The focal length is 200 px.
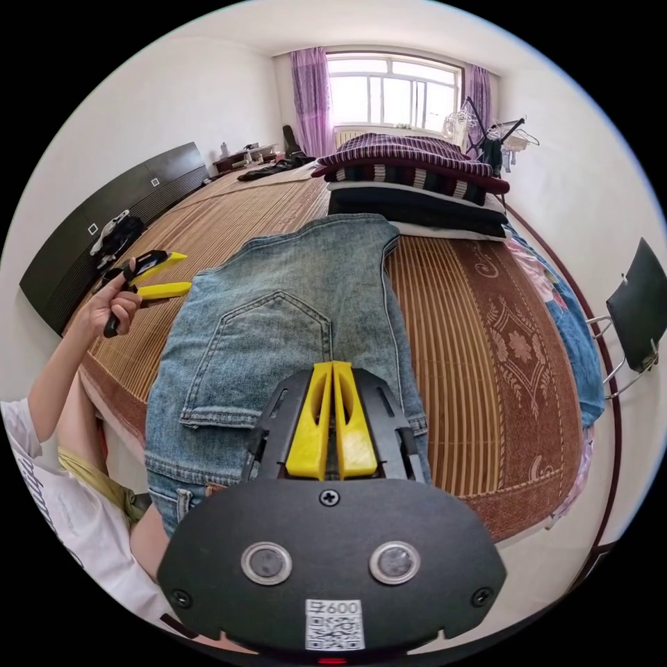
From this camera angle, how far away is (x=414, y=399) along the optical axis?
0.23 meters

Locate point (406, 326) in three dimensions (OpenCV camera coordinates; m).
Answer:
(0.135, -0.030, 0.349)

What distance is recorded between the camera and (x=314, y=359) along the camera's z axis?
0.28 metres

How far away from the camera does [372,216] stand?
423 mm

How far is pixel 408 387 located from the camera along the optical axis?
23.2 cm

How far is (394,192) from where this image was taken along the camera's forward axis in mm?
457

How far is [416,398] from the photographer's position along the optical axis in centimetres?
22.5

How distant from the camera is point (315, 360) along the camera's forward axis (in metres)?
0.28

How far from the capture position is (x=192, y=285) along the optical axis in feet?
1.19

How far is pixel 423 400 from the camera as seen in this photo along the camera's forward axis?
10.80 inches
